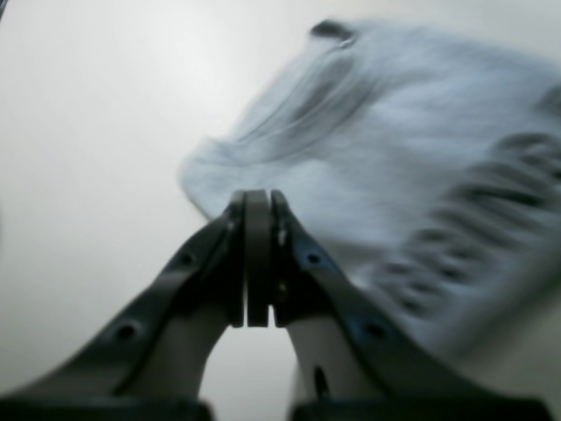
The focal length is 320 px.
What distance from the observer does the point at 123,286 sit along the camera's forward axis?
0.233m

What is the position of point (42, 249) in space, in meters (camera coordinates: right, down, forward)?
(-0.219, 0.036, 0.273)

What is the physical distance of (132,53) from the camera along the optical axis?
385 mm

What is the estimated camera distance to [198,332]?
0.080 m

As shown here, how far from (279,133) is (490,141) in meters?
0.145

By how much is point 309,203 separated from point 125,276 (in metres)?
0.152

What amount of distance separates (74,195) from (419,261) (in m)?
0.305

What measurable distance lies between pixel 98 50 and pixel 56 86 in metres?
0.074

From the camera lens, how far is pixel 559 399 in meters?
0.154

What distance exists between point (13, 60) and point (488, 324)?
26.45 inches

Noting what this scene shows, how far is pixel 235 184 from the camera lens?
0.252 meters

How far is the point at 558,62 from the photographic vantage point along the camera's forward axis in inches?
9.12

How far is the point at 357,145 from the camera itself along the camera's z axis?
0.791ft

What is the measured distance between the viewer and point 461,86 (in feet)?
0.810

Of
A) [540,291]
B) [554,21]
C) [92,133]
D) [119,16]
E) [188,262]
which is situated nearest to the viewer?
[188,262]

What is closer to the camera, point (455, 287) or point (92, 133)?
point (455, 287)

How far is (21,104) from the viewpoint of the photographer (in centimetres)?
40.1

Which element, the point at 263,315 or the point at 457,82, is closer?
the point at 263,315

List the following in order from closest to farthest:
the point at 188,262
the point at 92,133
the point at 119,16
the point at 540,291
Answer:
the point at 188,262
the point at 540,291
the point at 92,133
the point at 119,16

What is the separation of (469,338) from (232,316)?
13.1 centimetres

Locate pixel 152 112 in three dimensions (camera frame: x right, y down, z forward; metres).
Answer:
(-0.134, -0.102, 0.321)

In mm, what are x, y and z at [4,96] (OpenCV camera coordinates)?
(-397, -165, 421)

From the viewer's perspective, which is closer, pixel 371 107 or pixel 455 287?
pixel 455 287
